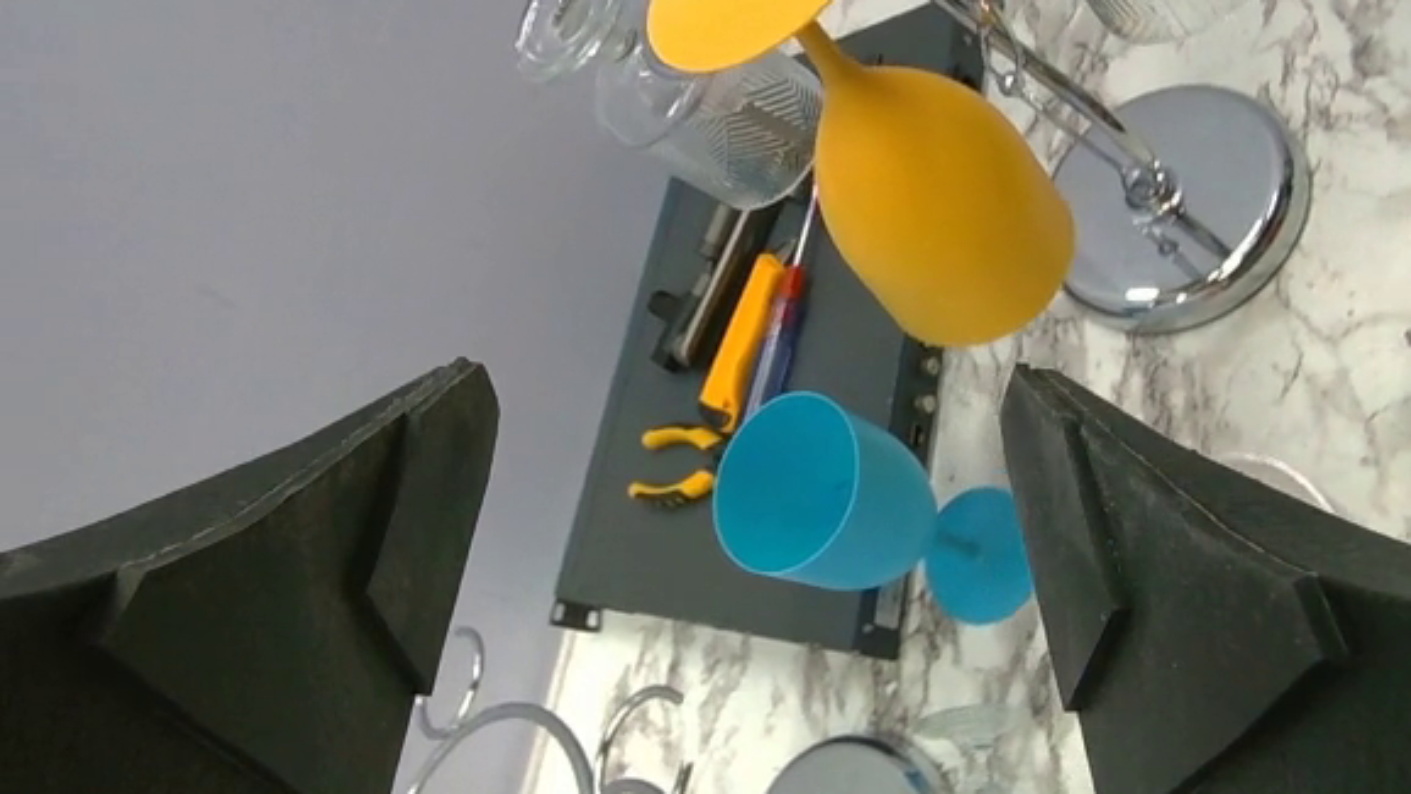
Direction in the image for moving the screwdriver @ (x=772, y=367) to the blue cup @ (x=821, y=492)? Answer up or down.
Down.

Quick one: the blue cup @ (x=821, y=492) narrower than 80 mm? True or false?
False.

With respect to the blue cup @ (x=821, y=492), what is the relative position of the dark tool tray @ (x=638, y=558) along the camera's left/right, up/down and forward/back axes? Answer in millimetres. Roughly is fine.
120 mm left; 86 mm down; 175 mm forward.

